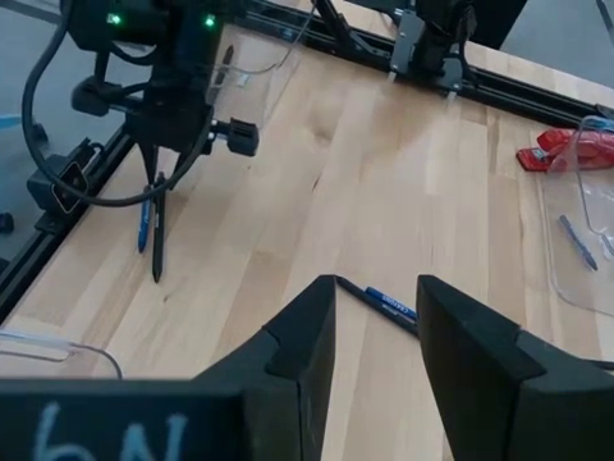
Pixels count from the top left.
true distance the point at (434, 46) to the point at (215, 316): 52.9 centimetres
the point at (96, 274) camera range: 43.2 centimetres
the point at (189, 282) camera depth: 44.2 centimetres
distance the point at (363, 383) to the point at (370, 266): 13.4 centimetres
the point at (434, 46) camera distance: 64.8 centimetres
